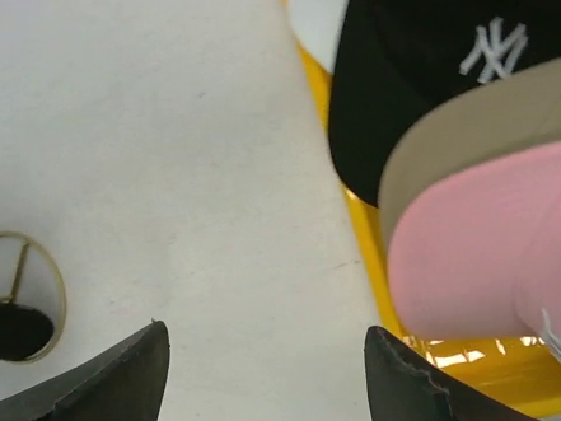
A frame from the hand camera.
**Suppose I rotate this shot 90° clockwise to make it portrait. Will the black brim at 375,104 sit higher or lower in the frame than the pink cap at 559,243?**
Higher

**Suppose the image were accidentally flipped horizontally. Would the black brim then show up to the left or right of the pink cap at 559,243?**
Right

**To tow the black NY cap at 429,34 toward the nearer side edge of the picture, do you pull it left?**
No

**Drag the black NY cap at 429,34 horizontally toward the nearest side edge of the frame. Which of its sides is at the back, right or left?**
Left

